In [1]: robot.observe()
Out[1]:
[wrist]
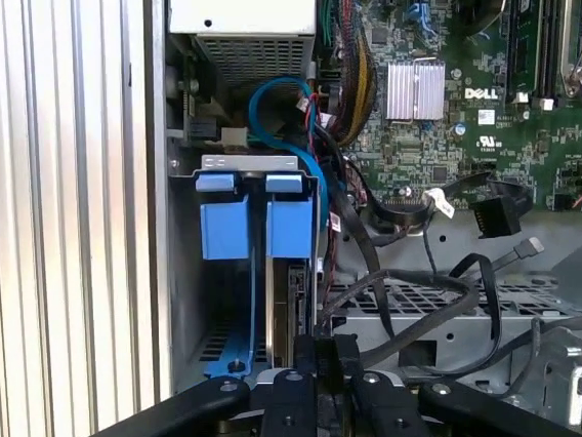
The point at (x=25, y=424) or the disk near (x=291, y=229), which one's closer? the disk near (x=291, y=229)
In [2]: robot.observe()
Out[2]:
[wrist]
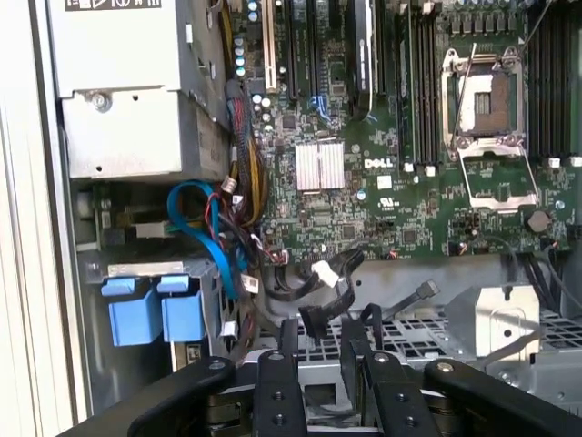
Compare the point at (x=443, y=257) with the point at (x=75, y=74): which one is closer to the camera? the point at (x=75, y=74)
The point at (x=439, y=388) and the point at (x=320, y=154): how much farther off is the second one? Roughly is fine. approx. 22 centimeters
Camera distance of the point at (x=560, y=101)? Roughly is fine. approx. 33 centimeters
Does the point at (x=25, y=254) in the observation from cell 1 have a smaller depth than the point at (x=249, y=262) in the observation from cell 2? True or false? false
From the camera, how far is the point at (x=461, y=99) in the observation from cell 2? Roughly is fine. approx. 32 centimeters
